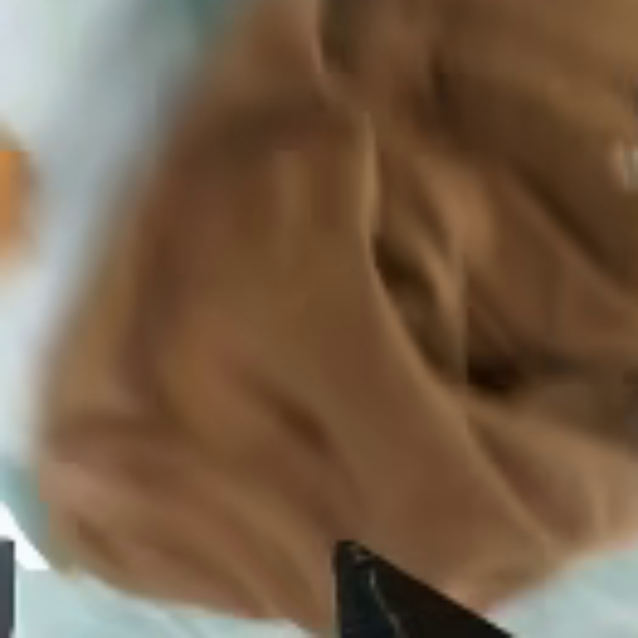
What's the distance from my viewpoint to pixel (65, 133)? Answer in a sentence. -> The picture puts pixel (65, 133) at a depth of 216 millimeters.
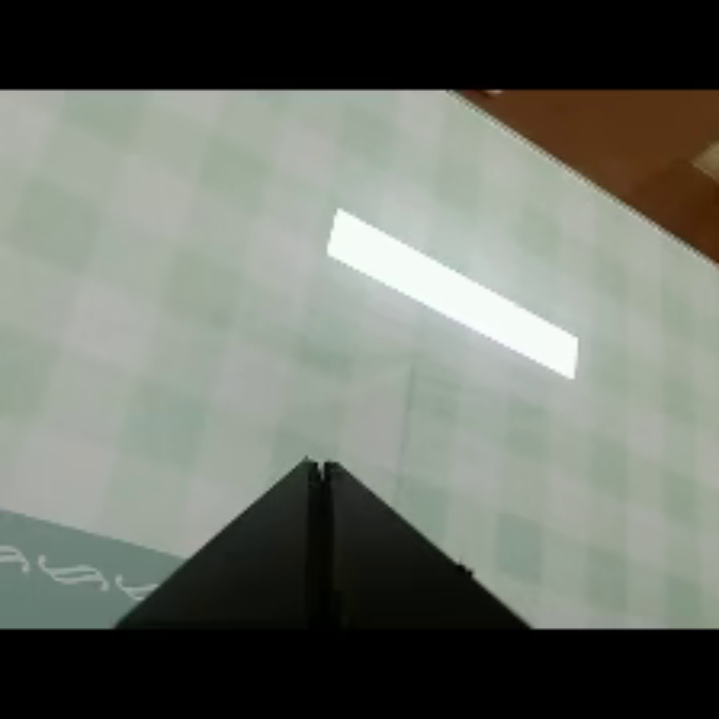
What's the distance from my viewpoint to pixel (515, 338)? Answer in a sentence. -> The picture puts pixel (515, 338) at a depth of 522 millimeters.
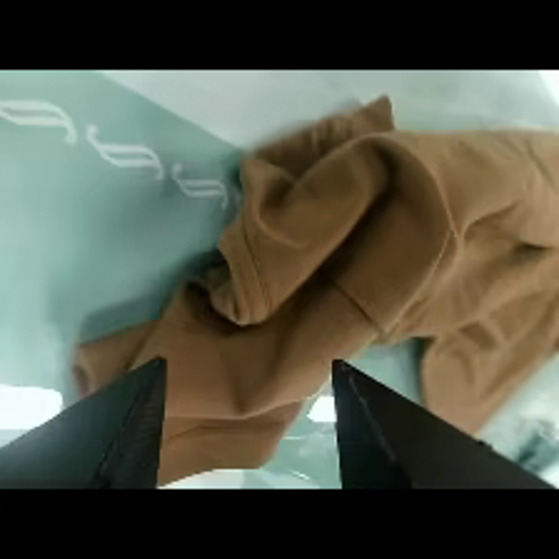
What's the distance from my viewpoint to pixel (126, 203)? Answer in a sentence. -> The picture puts pixel (126, 203) at a depth of 207 millimeters.
